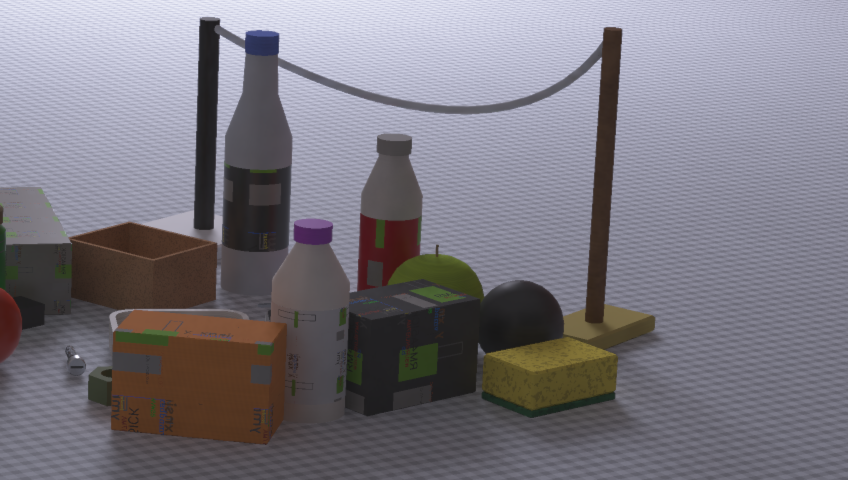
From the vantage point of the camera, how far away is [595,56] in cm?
245.1

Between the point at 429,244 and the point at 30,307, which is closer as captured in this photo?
the point at 30,307

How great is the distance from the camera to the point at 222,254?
102.26 inches

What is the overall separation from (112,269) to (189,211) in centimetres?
29.7

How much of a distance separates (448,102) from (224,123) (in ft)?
0.998

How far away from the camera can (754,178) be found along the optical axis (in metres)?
3.121

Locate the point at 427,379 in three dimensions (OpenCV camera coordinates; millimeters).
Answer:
(3, 110, 2302)

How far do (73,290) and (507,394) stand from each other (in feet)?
1.492

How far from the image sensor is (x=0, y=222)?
2.378m

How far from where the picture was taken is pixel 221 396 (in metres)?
2.187

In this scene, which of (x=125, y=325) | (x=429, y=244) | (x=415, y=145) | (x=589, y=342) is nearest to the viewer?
(x=125, y=325)

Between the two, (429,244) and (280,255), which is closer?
(280,255)

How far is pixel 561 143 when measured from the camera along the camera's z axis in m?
3.241

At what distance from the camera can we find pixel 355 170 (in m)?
3.068

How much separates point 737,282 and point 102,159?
28.89 inches

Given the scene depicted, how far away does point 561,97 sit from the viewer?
348.4 centimetres

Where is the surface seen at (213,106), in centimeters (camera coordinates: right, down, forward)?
(-19.6, -12.4, 271.1)
